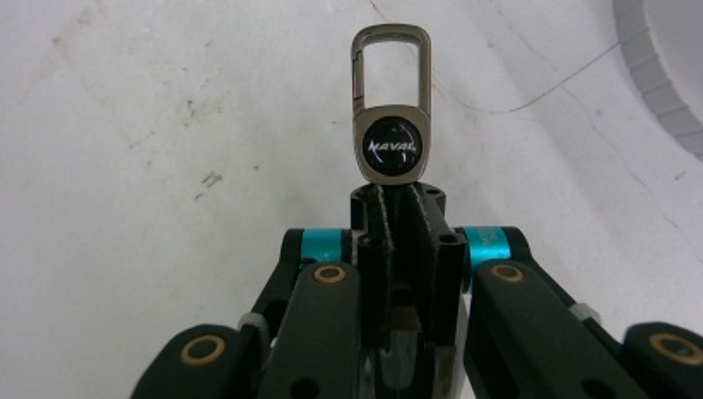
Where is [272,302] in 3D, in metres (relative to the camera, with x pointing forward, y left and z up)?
(0.073, 0.015, -0.020)

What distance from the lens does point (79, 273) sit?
0.17m

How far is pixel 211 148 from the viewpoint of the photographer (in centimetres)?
16.3

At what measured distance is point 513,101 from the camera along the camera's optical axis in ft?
0.49

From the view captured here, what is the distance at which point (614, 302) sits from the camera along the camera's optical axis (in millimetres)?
144

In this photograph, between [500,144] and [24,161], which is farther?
[24,161]

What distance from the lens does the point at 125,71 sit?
0.17 metres

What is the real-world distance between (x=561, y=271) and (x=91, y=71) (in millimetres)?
222

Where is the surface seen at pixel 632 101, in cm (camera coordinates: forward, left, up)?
(14.3, -11.0, 3.8)

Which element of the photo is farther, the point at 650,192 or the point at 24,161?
the point at 24,161

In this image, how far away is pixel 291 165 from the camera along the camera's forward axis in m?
0.16

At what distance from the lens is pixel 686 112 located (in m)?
0.13

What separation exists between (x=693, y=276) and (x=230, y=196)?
188 millimetres

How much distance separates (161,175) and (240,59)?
62 mm

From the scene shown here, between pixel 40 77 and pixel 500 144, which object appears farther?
pixel 40 77

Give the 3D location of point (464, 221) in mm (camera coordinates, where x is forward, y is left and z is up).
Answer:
(151, -46, -9)

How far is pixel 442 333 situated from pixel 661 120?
0.441ft

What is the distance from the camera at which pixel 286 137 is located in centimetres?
15.9

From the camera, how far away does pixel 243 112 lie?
0.530ft

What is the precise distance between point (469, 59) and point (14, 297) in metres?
0.23

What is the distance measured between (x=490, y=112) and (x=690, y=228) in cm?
8.8
